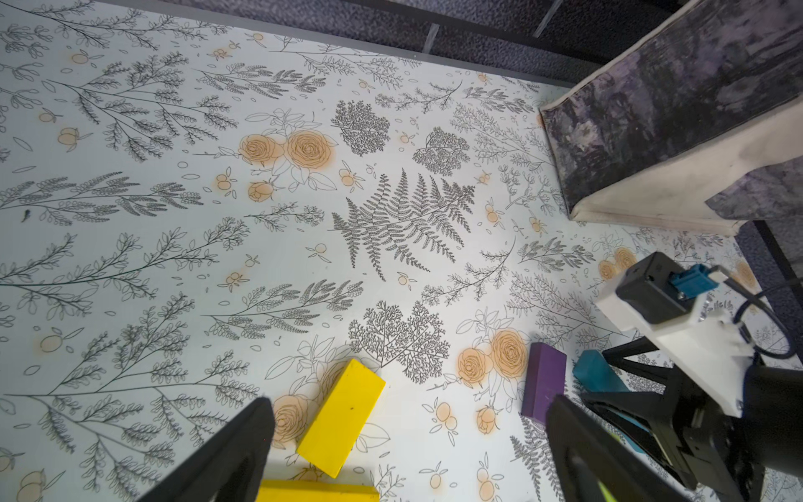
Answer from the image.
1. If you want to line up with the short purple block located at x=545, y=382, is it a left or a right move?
Right.
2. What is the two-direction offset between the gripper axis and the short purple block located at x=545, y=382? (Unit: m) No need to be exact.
Right 0.12 m, down 0.12 m.
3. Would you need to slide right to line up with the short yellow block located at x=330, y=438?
No.
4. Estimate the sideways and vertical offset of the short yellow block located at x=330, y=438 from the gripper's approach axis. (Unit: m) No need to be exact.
Left 0.05 m, down 0.09 m.
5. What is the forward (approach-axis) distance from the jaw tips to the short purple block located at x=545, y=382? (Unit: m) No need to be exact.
0.11 m.
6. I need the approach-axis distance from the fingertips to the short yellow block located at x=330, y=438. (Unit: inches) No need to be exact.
2 in.
